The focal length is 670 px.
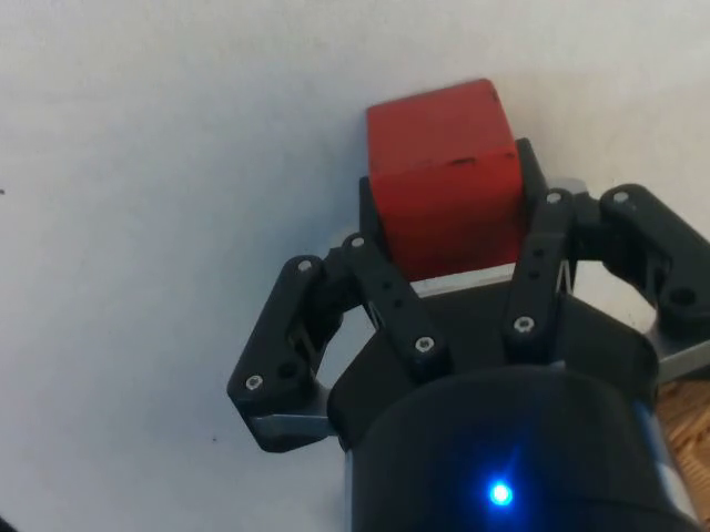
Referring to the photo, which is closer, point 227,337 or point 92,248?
point 92,248

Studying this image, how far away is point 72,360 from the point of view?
13.90 inches

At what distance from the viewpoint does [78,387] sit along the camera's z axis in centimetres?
36.7

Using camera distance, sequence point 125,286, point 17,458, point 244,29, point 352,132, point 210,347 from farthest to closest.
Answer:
1. point 17,458
2. point 210,347
3. point 125,286
4. point 352,132
5. point 244,29

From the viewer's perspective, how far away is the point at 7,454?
16.06 inches

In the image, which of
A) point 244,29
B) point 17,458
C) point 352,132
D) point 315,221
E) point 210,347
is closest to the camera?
point 244,29

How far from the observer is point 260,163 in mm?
276

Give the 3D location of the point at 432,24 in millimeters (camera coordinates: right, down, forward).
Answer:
(26, -90, 239)

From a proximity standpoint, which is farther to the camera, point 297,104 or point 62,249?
point 62,249

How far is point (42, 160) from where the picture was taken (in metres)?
0.28

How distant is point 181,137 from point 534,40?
0.455ft

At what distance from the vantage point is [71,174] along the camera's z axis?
11.04 inches

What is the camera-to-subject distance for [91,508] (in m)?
0.45

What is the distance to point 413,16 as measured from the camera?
237mm

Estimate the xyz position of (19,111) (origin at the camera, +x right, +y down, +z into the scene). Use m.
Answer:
(-0.130, -0.064, 0.262)

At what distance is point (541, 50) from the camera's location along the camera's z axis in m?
0.24

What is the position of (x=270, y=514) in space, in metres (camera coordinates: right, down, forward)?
(-0.058, 0.157, 0.449)

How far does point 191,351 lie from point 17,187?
114 millimetres

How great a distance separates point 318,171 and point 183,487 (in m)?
0.25

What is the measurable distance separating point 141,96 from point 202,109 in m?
0.02

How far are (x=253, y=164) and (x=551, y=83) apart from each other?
120 millimetres

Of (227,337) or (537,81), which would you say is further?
(227,337)
